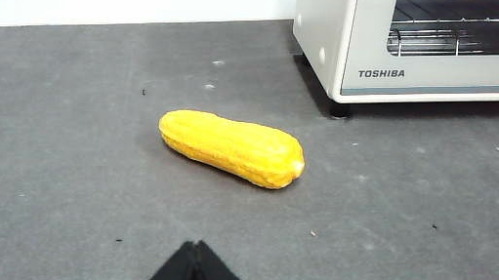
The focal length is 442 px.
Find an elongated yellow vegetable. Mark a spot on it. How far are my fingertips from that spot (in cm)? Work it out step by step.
Where the fingertips would meet: at (197, 273), depth: about 12.3 cm
Elongated yellow vegetable: at (232, 148), depth: about 34.0 cm
Forward = object depth - fingertip depth = 34.0 - 12.3 = 21.7 cm
Right of the fingertips: about 2.9 cm
Down from the fingertips: about -4.4 cm
Distance = sqrt(forward^2 + right^2 + down^2) = sqrt(21.7^2 + 2.9^2 + (-4.4)^2) = 22.3 cm
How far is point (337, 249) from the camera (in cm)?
29.3
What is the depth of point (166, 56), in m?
0.602
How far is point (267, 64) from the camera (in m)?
0.567
